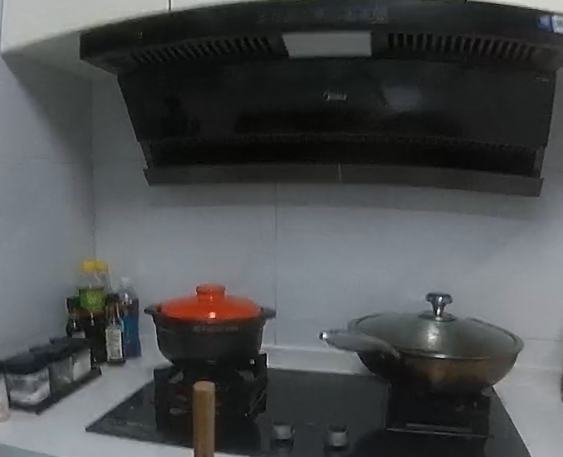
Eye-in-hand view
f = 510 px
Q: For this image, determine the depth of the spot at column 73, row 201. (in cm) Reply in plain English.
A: The spot at column 73, row 201 lies at roughly 117.9 centimeters from the camera.
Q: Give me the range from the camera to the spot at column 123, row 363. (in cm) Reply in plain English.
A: From the viewpoint of this photo, the spot at column 123, row 363 is 114.7 centimeters away.
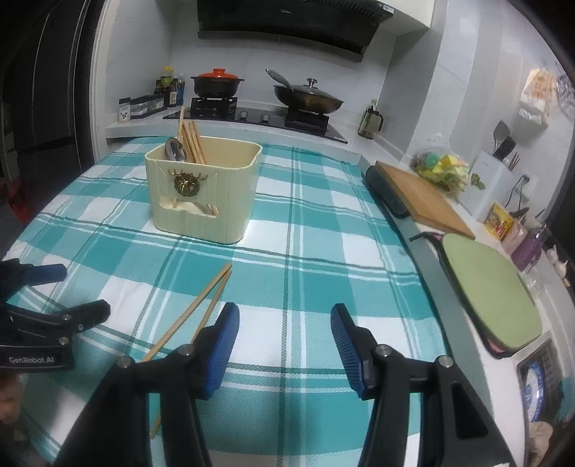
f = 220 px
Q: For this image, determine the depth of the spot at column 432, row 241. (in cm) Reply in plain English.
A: The spot at column 432, row 241 lies at roughly 33.9 centimeters from the camera.
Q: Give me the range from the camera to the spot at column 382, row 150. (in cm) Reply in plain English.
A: From the viewpoint of this photo, the spot at column 382, row 150 is 88.1 centimeters away.
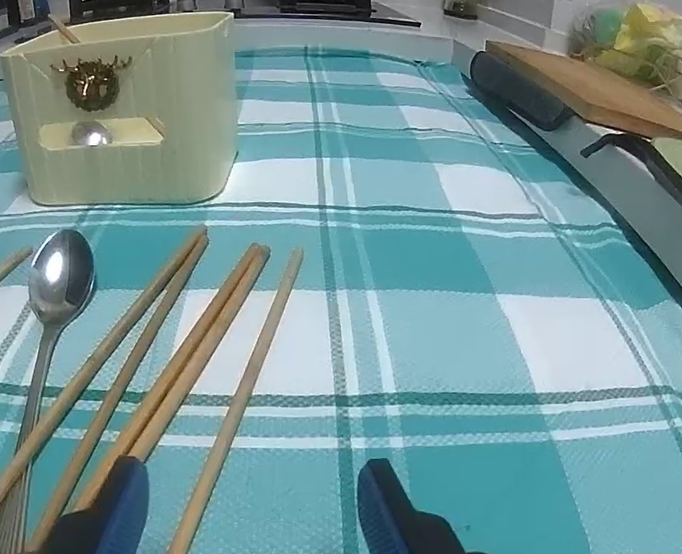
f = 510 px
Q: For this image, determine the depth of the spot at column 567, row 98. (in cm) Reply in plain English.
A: The spot at column 567, row 98 lies at roughly 45.1 centimeters from the camera.
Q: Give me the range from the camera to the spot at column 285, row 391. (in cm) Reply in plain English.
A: From the viewpoint of this photo, the spot at column 285, row 391 is 21.8 centimeters away.
